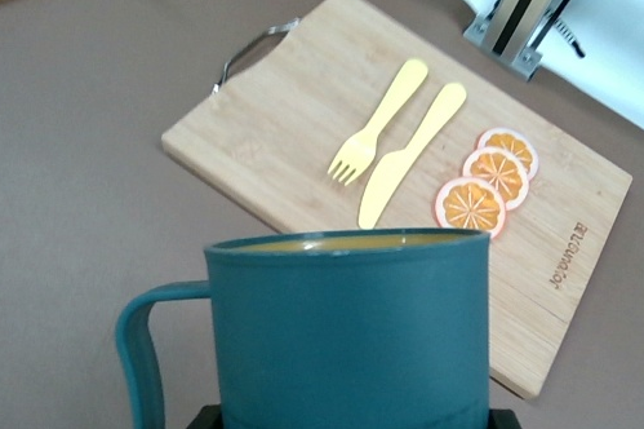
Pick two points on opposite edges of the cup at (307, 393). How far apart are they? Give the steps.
Physical span ~ 10.9 cm
Opposite edges: (132, 393), (488, 393)
Span in the image = 488 - 132 = 356 px
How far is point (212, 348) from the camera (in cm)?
32.6
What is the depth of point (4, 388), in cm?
28.8
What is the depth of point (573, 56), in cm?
55.2
